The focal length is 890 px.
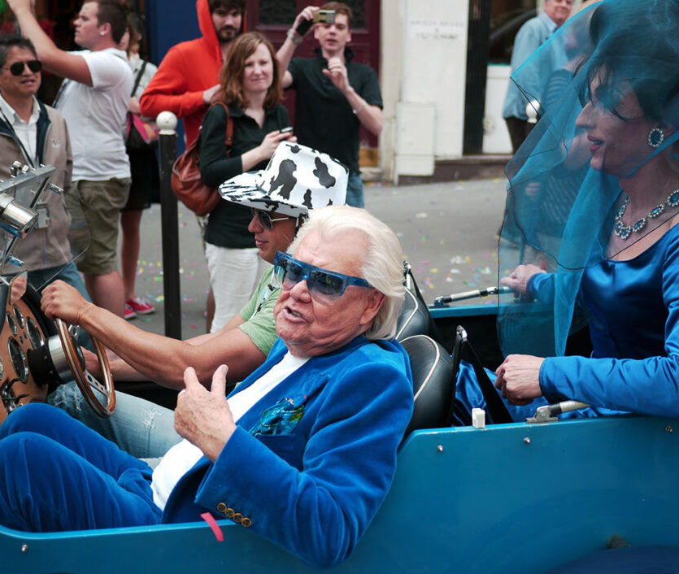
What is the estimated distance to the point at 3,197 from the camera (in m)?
2.34

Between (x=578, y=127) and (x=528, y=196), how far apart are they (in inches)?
9.6

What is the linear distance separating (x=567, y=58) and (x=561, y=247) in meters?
0.50

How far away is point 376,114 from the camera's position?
5405 mm

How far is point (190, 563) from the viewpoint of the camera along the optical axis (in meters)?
1.87

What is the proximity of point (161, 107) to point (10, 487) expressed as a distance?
11.6ft

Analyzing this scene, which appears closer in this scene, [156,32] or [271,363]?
[271,363]

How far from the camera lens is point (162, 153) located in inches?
173

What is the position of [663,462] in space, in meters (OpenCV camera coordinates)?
(0.73, 0.39, 1.99)

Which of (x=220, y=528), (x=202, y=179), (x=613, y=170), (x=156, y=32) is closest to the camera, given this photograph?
(x=220, y=528)

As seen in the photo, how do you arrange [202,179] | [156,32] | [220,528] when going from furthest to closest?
[156,32]
[202,179]
[220,528]

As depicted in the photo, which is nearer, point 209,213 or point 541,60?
point 541,60

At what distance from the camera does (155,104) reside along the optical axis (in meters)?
5.14

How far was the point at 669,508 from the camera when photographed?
201 centimetres

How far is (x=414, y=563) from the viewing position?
6.38 feet

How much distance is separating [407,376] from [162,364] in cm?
85

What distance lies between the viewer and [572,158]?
236 cm

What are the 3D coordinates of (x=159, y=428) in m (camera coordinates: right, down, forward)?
(-0.57, 0.45, 2.81)

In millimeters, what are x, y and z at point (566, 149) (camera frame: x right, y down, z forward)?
(602, -366, 2344)

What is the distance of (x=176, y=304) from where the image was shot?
4752 mm

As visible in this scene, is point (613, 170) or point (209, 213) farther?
point (209, 213)

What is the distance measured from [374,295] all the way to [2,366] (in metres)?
1.00

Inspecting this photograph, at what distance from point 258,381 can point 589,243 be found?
0.94 metres
